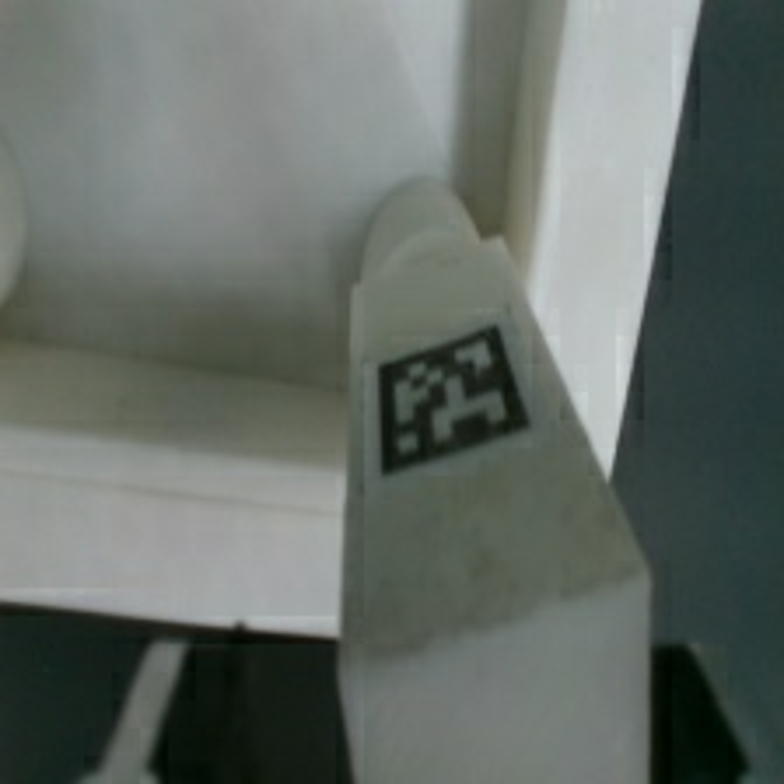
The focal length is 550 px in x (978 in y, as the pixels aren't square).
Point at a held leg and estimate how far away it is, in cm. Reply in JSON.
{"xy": [467, 439], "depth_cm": 7.7}
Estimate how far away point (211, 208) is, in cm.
13.9
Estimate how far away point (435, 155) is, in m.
0.139
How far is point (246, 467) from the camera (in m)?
0.128
